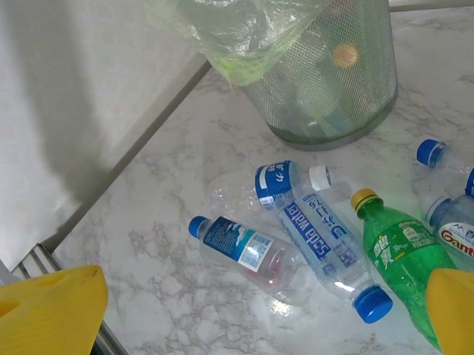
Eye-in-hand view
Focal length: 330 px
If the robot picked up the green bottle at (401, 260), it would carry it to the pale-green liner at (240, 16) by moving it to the left in the frame.
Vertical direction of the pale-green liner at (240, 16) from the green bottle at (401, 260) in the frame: up
